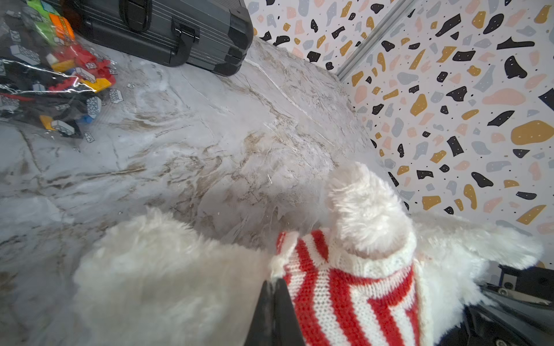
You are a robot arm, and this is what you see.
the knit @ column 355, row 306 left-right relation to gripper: right
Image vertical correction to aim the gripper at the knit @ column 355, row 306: down
